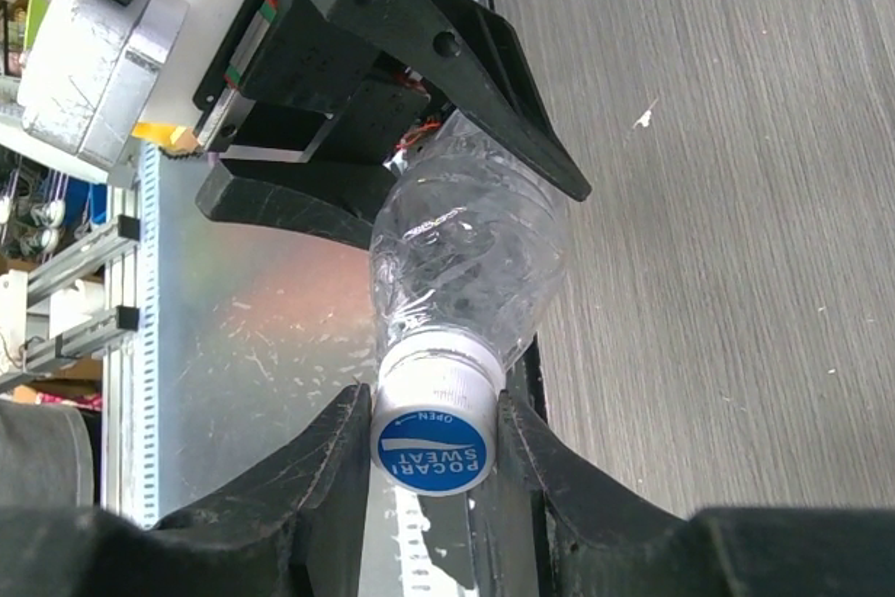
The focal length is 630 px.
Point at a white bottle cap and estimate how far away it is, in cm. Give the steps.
Pixel: (440, 372)
Endpoints: (425, 494), (448, 332)
Size in the image = √((448 − 425)² + (494 − 332)²) = 164 px
Actual size ≈ 3.8 cm
Distance from the camera = focal length × actual size / size in the image = 630 × 3.8 / 164 = 14.6 cm
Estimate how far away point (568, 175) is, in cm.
23.3
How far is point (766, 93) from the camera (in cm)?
37.5
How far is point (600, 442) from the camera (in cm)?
40.8
